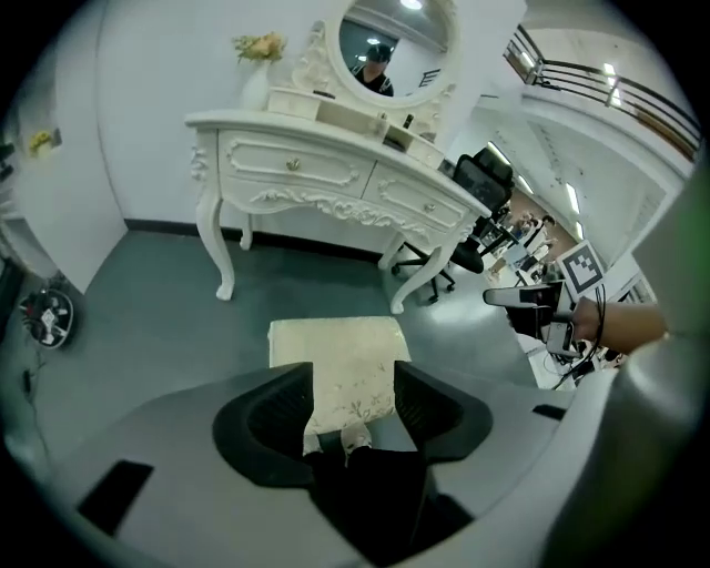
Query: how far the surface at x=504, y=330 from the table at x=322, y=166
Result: 235.1 cm.
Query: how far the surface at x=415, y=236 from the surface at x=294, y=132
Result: 50.1 cm.
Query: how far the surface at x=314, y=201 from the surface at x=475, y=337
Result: 161.9 cm.
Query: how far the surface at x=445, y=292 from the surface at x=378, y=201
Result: 131.7 cm.
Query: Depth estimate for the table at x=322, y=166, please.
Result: 38.5 cm.
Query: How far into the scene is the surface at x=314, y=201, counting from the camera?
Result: 45.6 cm.
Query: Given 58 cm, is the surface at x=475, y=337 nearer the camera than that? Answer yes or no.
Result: No.
